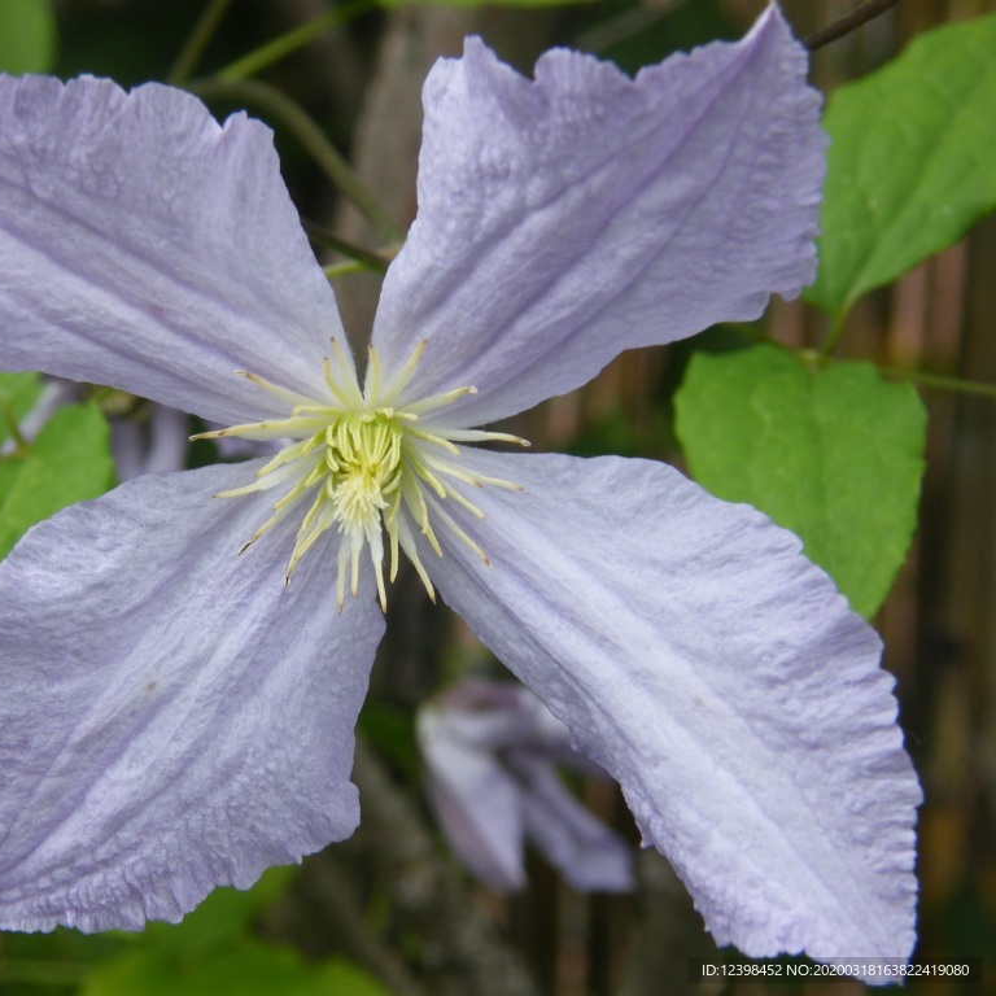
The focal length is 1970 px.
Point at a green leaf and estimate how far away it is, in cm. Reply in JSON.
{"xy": [812, 457], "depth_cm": 16.6}
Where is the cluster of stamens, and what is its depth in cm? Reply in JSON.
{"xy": [367, 468], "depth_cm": 15.7}
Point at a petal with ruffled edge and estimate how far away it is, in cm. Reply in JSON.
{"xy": [52, 231], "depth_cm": 14.7}
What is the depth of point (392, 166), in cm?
24.3
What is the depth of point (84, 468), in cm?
16.5
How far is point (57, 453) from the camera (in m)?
0.168
